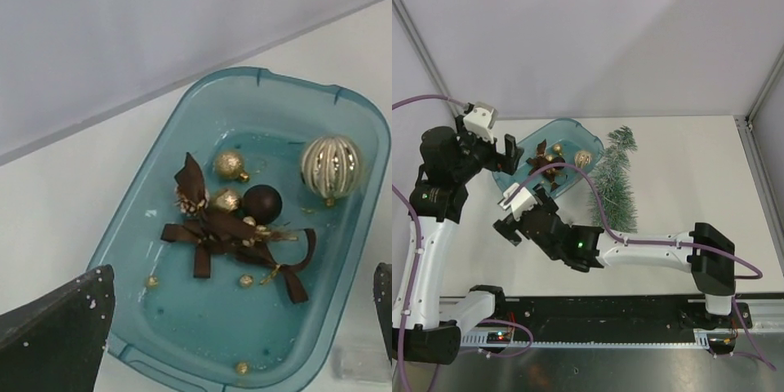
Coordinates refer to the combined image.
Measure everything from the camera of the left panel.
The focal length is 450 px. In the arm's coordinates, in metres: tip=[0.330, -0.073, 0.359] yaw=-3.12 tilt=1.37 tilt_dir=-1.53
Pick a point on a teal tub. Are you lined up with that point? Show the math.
Teal tub: pixel (359, 116)
Going straight down, the gripper lands at: (280, 385)
Error right in the image: about 0.102 m
Error up in the image: about 0.291 m
Image right, in the arm's axes = (cos(yaw), sin(yaw)) = (cos(-3.12), sin(-3.12)) = (-1.000, -0.022)
Image up, in the arm's axes = (-sin(yaw), cos(yaw)) = (0.022, -1.000)
Move = error right * image right + error up * image up = 0.102 * (-1.000, -0.022) + 0.291 * (0.022, -1.000) = (-0.096, -0.293) m
New position = tip + move = (0.330, -0.073) + (-0.096, -0.293) = (0.234, -0.366) m
Length of the move = sqrt((-0.096)^2 + (-0.293)^2) = 0.308 m
Lined up (within 0.02 m)? 0.308 >= 0.02, so no
